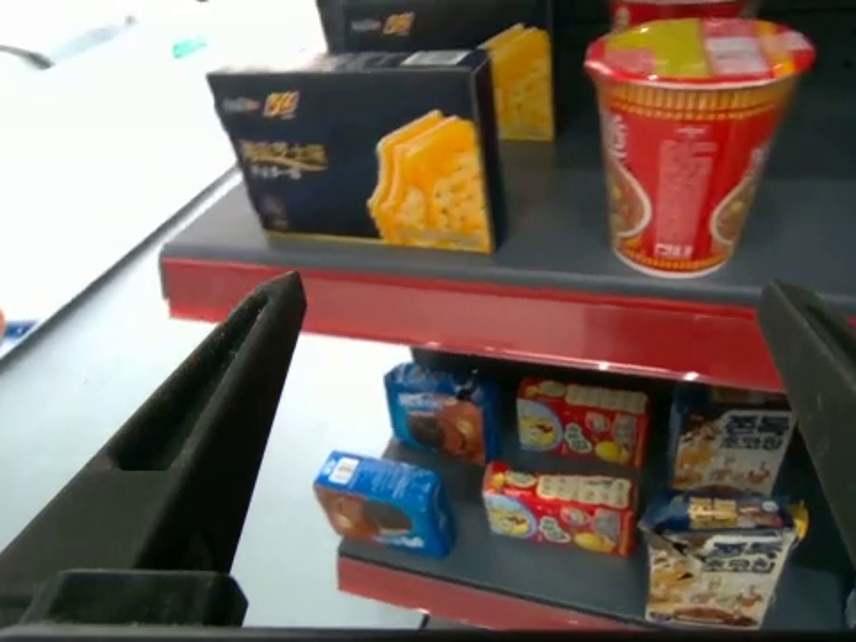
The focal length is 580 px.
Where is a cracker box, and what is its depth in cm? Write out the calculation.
Location: (384, 500)
Edges: (315, 486), (451, 517)
Apparent size = sqrt((451 - 315)^2 + (517 - 486)^2) = 139 px
Actual size: about 13.6 cm
Distance from the camera = focal length * actual size / apparent size = 580 * 13.6 / 139 = 56.7 cm
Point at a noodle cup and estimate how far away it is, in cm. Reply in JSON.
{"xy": [692, 77], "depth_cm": 21.3}
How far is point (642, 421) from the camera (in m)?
0.587
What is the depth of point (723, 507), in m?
0.453
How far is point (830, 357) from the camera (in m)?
0.102
